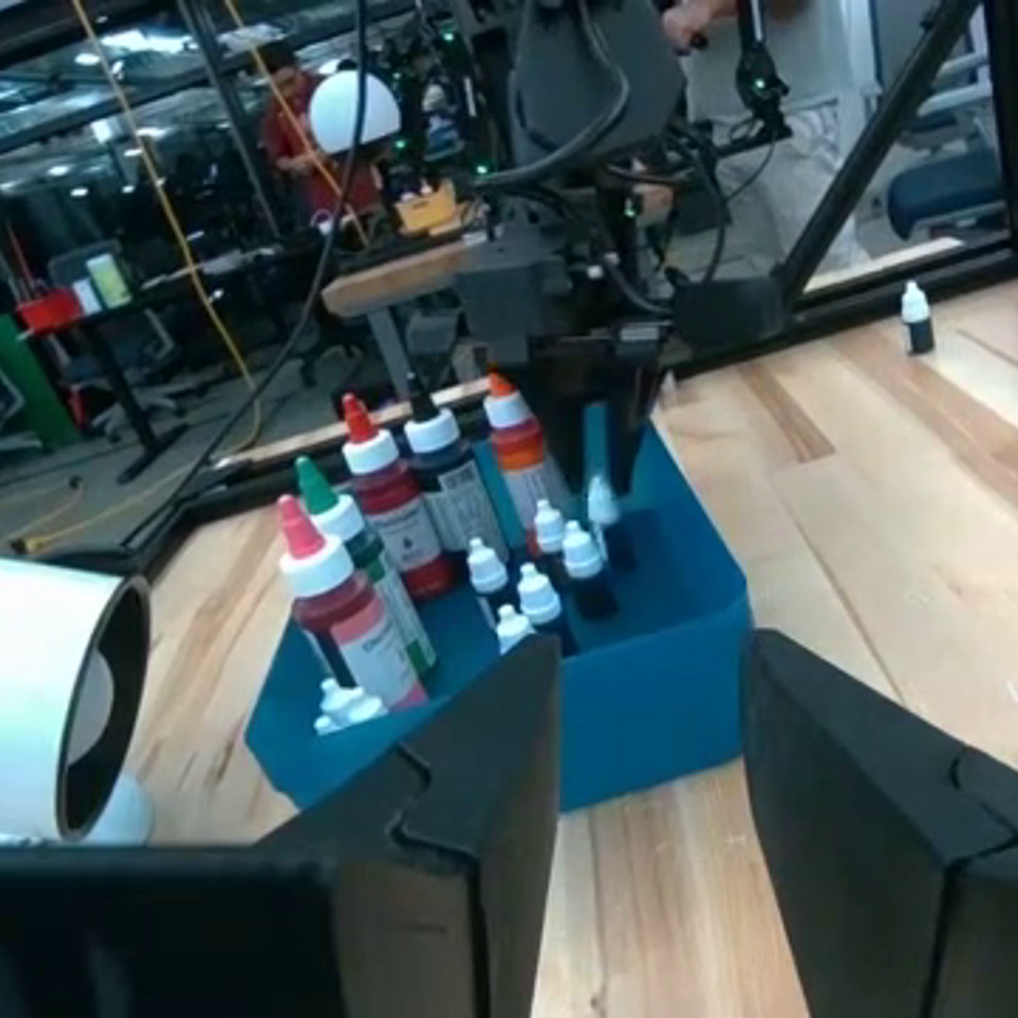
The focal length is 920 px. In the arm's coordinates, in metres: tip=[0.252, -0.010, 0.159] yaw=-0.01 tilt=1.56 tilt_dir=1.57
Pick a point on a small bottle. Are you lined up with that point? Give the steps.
Small bottle: at (586, 578)
Going straight down, the gripper lands: below the image
Gap right in the image ≈ -0.041 m
Gap up in the image ≈ 0.310 m
Image right, in the arm's axes = (cos(yaw), sin(yaw)) = (cos(-0.01), sin(-0.01)) = (1.000, -0.010)
Image up, in the arm's axes = (-sin(yaw), cos(yaw)) = (0.010, 1.000)
Move = gap right × image right + gap up × image up = -0.041 × (1.000, -0.010) + 0.310 × (0.010, 1.000) = (-0.038, 0.310) m
Goal = tip + move = (0.252, -0.010) + (-0.038, 0.310) = (0.214, 0.300) m
Length of the move = √((-0.038)² + 0.310²) = 0.312 m
Lined up (within 0.02 m)? 0.312 ≥ 0.02, so no
